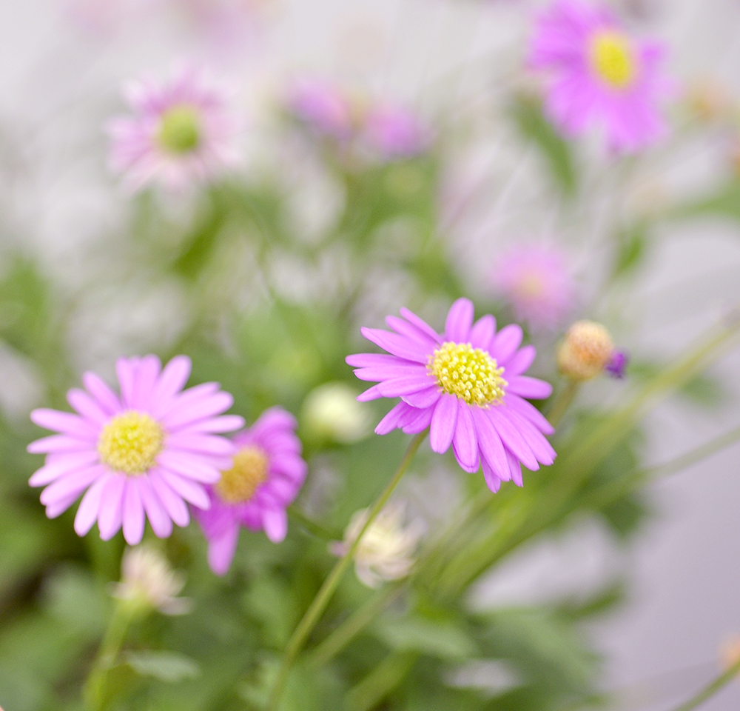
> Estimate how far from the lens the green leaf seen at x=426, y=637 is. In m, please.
0.136
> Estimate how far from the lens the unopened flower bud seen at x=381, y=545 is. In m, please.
0.146
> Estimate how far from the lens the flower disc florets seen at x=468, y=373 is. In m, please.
0.116
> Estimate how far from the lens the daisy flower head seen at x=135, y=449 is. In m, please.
0.117
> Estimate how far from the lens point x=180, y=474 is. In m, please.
0.117
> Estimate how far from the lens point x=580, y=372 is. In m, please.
0.124
